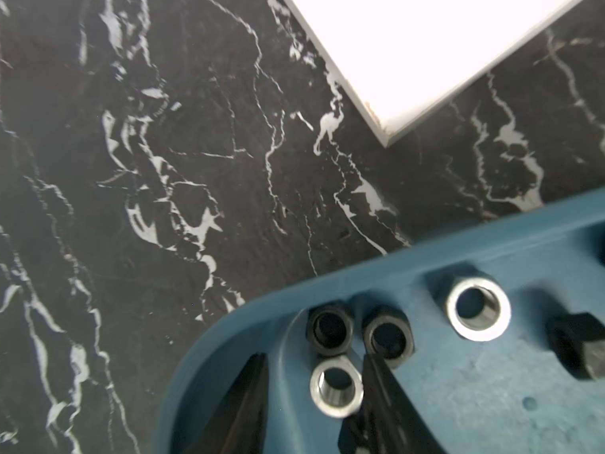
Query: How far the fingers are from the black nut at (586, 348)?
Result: 9.5 centimetres.
